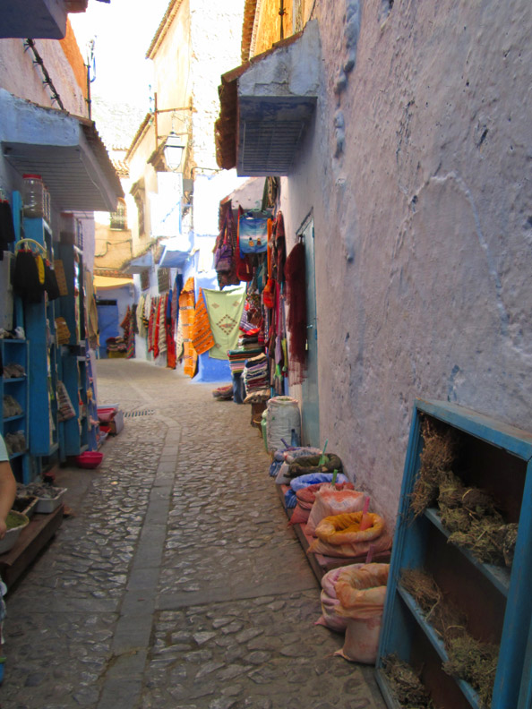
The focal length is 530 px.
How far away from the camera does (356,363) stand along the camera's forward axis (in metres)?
3.95

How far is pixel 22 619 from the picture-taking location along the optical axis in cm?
308

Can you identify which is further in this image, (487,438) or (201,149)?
(201,149)

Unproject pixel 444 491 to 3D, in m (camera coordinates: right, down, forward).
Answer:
(0.67, 0.52, 1.99)

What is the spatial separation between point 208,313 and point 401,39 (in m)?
11.8

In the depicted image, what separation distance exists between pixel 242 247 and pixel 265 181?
1.45m

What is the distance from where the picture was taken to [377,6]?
323 centimetres

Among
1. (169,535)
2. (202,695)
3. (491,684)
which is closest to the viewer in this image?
(491,684)

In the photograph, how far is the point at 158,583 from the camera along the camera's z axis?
3.56 m

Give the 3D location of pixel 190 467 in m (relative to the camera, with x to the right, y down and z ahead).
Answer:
(-0.93, 1.39, 6.51)

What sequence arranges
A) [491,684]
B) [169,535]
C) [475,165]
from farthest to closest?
[169,535], [475,165], [491,684]

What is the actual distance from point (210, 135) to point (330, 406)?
12.4 metres

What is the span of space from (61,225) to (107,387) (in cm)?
852

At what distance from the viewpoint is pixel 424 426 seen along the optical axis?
2254 millimetres

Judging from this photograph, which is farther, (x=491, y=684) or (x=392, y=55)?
(x=392, y=55)

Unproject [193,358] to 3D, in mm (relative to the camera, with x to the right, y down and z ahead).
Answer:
(-2261, 125, 16375)

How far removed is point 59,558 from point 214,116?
45.8 ft

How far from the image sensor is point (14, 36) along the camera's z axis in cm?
454

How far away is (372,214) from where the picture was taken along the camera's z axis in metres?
3.45

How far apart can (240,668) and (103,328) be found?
92.1 ft

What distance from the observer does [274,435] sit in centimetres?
663

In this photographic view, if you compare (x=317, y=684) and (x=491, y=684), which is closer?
(x=491, y=684)

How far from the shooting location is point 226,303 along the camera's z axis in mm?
14367
